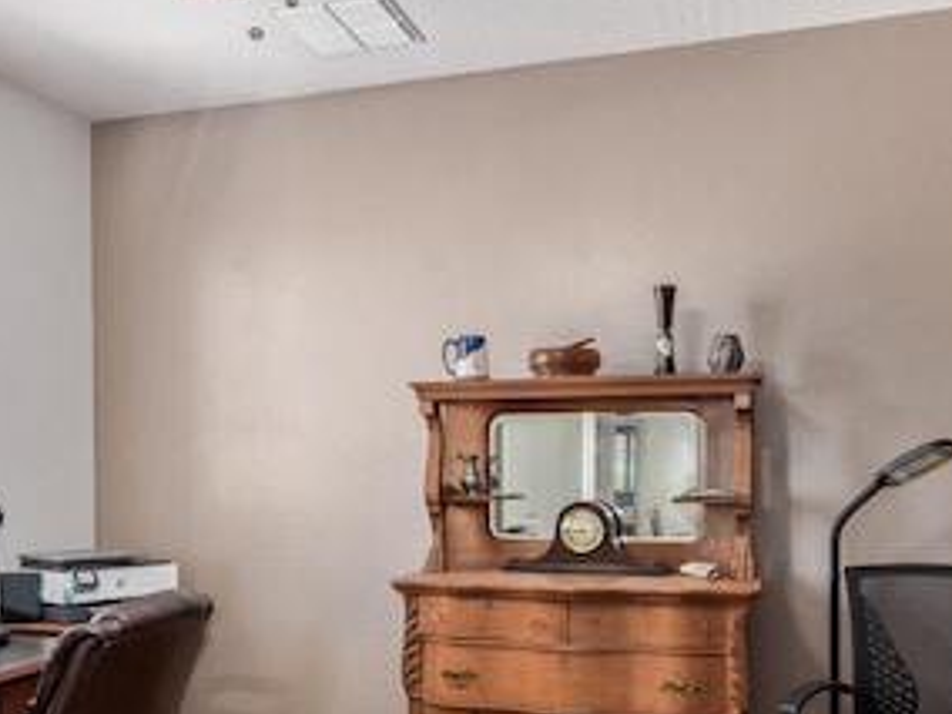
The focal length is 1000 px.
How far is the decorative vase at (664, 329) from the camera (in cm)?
340.2
